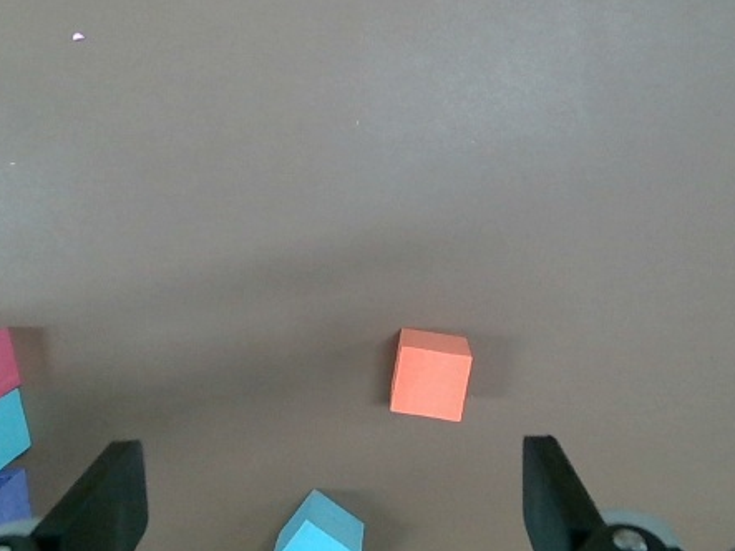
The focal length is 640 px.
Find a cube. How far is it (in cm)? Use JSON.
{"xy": [432, 370], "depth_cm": 55.0}
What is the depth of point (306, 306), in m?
0.61
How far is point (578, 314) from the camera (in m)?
0.60
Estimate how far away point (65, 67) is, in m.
0.60
